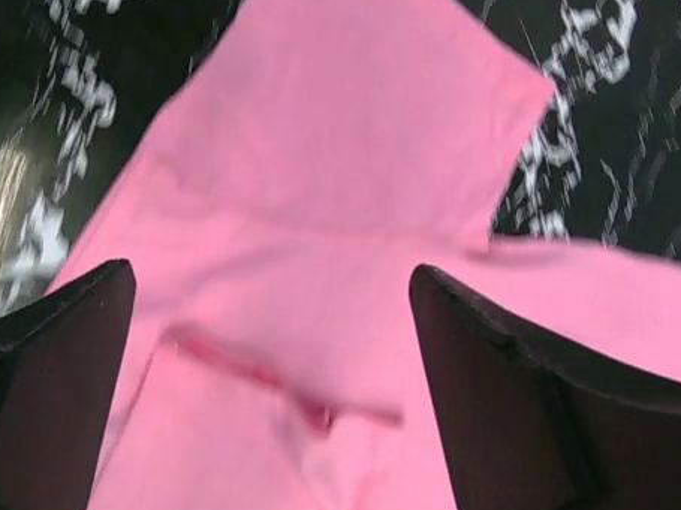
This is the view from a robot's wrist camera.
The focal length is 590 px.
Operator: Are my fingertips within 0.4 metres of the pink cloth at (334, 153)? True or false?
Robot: True
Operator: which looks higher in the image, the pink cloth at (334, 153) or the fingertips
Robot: The pink cloth at (334, 153)
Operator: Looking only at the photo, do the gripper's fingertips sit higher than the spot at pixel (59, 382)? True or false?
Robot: True
